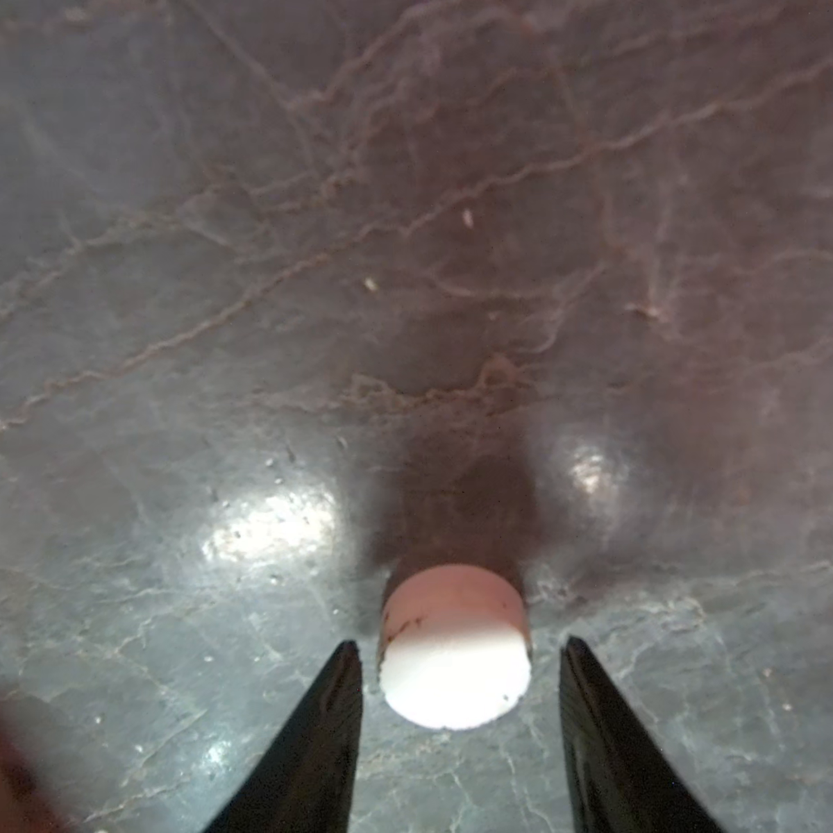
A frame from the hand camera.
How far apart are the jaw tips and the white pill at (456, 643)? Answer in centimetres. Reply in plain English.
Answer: The distance separating the white pill at (456, 643) from the fingertips is 0.8 centimetres.
